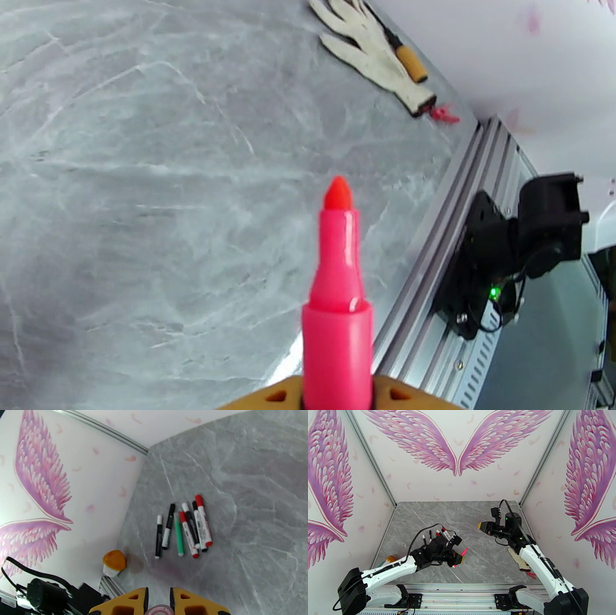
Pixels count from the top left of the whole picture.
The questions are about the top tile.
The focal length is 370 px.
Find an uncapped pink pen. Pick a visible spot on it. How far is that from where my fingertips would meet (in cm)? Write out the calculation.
Where the fingertips would meet: pixel (351, 389), depth ≈ 9.0 cm
Uncapped pink pen: pixel (337, 302), depth ≈ 6.9 cm
Forward = object depth − fingertip depth = 6.9 − 9.0 = -2.1 cm
Right of the fingertips ≈ -0.3 cm
Down from the fingertips ≈ -3.1 cm
Straight-line distance = √(forward² + right² + down²) = √((-2.1)² + (-0.3)² + (-3.1)²) = 3.8 cm
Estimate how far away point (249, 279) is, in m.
0.257
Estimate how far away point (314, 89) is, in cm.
35.9
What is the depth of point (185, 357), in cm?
21.0
